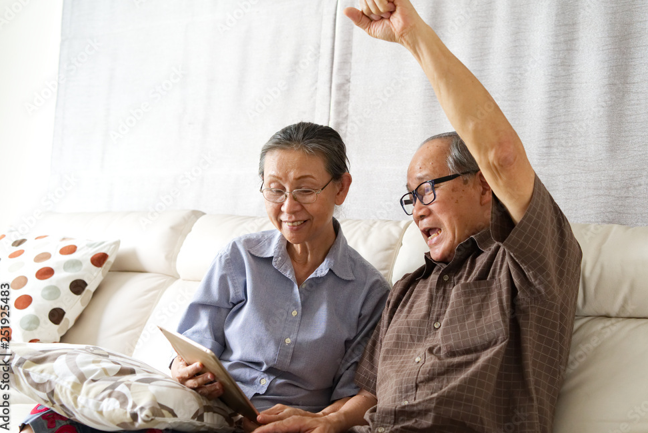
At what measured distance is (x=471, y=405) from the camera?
1109mm

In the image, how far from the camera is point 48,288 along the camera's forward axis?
6.72 ft

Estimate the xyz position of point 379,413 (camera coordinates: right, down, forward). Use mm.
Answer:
(124, 439, 1225)

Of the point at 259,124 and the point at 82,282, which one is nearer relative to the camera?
the point at 82,282

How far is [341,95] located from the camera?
2329 millimetres

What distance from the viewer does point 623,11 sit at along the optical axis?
1777 millimetres

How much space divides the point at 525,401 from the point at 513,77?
48.1 inches

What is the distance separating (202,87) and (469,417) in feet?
7.04

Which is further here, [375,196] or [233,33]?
[233,33]

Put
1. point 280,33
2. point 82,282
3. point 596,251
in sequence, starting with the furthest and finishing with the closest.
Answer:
1. point 280,33
2. point 82,282
3. point 596,251

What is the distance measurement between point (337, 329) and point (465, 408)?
17.3 inches

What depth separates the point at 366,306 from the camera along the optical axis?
1.53 m

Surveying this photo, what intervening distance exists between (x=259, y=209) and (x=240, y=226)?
17.4 inches

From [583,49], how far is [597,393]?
3.76ft

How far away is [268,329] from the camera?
4.79 feet

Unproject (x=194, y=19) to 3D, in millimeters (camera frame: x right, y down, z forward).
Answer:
(-663, -1009, 2817)

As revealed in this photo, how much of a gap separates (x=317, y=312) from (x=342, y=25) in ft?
4.51

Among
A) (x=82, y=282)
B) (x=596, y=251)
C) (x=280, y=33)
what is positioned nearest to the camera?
(x=596, y=251)

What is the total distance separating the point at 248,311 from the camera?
1498 mm

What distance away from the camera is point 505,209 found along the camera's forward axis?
1.10m

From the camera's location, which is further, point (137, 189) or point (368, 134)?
point (137, 189)

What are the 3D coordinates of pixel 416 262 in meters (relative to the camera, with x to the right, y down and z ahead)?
(0.27, 0.13, 1.61)

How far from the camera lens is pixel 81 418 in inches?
44.5
